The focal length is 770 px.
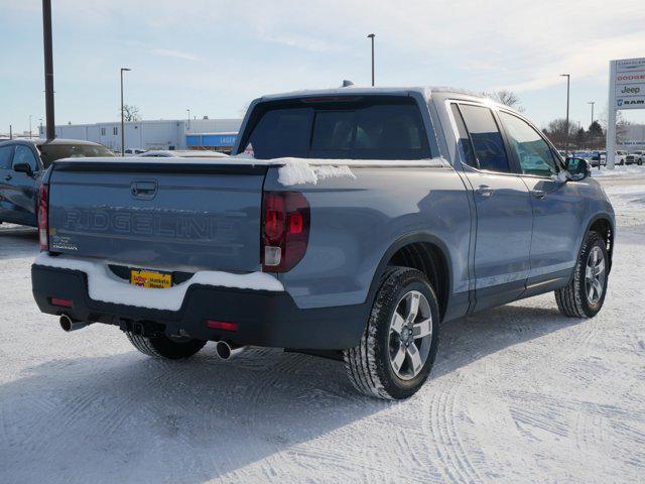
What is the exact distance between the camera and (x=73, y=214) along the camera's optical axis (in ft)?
14.4

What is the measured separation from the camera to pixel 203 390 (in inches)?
185

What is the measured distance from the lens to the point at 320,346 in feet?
12.9

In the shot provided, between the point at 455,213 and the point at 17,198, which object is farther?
the point at 17,198

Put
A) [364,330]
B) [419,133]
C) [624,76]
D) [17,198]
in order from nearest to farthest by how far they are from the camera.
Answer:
[364,330] < [419,133] < [17,198] < [624,76]

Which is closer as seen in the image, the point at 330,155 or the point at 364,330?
the point at 364,330

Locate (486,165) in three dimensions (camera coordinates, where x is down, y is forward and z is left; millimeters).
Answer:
(-532, 5398, -1146)

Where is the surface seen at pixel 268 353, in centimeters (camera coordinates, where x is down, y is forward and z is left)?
(81, 560, 39)

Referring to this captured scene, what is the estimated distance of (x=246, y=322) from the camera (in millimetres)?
3721

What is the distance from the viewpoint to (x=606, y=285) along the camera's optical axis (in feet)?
23.2

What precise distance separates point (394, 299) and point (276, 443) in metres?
1.01

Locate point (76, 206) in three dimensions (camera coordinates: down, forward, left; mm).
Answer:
(-204, 4391, 1402)

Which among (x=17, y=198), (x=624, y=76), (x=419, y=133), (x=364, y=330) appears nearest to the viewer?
(x=364, y=330)

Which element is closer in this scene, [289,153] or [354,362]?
[354,362]

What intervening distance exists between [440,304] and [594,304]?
8.45ft

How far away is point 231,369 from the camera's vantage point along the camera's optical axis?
5.18 m

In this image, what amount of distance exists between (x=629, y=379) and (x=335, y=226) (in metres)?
2.37

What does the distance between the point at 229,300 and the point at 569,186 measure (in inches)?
146

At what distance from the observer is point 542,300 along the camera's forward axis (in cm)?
778

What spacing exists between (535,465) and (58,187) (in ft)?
9.82

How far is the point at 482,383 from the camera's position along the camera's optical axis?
190 inches

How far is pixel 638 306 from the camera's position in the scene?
292 inches

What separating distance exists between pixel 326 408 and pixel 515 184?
2.29 metres
